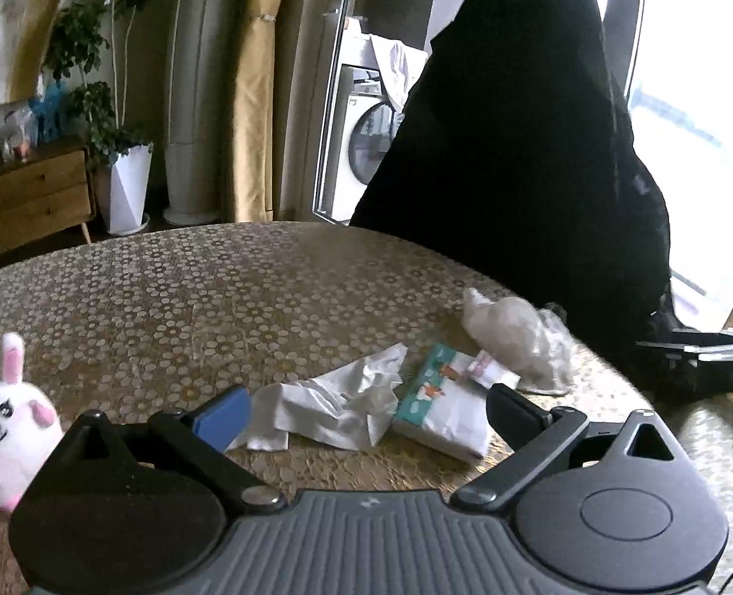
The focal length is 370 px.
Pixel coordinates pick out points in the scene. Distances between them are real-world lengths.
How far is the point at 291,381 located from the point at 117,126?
5.239 feet

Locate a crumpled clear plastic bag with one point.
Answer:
(515, 335)

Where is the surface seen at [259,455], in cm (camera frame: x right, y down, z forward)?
(-8.4, 12.3, 26.2)

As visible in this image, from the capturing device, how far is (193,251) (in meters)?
0.50

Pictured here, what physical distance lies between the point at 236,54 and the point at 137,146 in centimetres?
57.3

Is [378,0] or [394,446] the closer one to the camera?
[394,446]

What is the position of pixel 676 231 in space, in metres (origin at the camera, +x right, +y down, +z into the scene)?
(2.125, -0.460, 1.836)

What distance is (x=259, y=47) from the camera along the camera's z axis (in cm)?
118.8

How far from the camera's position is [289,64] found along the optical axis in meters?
1.28

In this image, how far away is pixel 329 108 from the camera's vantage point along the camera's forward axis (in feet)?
4.67

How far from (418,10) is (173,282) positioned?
218.2 centimetres

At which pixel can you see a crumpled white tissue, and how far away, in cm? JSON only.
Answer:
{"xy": [338, 399], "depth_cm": 30.6}

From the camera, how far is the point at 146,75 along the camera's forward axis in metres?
1.22

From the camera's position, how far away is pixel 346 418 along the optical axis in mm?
292

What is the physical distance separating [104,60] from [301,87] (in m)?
0.93

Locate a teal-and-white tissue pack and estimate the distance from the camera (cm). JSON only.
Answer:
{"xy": [441, 404], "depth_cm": 31.0}

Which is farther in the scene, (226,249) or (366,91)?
(366,91)

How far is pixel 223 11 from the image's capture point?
3.592 ft

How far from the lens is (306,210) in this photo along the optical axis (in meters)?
1.66

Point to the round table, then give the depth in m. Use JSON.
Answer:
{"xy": [200, 286], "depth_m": 0.438}

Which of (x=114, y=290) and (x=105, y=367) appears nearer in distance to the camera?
(x=105, y=367)
